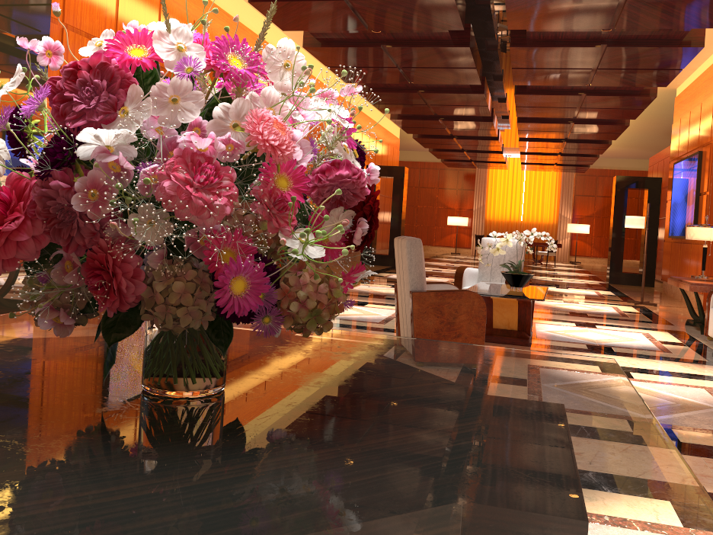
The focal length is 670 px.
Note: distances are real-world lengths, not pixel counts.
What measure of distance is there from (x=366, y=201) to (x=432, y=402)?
0.38 meters

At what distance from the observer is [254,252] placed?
100cm

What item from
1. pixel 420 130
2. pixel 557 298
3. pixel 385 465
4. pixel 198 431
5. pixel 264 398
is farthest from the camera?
pixel 420 130

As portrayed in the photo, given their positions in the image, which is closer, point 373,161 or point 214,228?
point 214,228

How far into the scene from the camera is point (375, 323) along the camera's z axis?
7.14 m

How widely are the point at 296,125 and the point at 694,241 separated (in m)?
11.6

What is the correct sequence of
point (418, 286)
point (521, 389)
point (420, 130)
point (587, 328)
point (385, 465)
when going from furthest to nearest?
point (420, 130) > point (587, 328) > point (418, 286) > point (521, 389) > point (385, 465)

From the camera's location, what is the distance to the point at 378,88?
11370 mm

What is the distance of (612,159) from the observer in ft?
86.1

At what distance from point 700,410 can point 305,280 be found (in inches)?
161

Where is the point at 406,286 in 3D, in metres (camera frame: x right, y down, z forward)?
(0.38, 0.14, 5.11)

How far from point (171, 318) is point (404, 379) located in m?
0.56

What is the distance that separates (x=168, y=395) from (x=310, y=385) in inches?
10.5

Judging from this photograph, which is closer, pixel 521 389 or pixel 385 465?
pixel 385 465

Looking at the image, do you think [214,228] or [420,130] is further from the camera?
[420,130]

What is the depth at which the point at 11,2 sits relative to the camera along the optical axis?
210 inches

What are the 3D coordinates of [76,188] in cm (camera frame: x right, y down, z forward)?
(-38, -11, 91)

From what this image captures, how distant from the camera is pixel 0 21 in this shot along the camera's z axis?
17.2ft

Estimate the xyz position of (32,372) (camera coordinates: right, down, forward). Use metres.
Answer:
(-0.58, 0.19, 1.23)

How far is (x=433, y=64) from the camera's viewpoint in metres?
9.14

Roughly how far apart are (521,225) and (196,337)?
2709cm

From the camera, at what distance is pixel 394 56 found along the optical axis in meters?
8.86

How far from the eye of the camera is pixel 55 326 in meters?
1.04
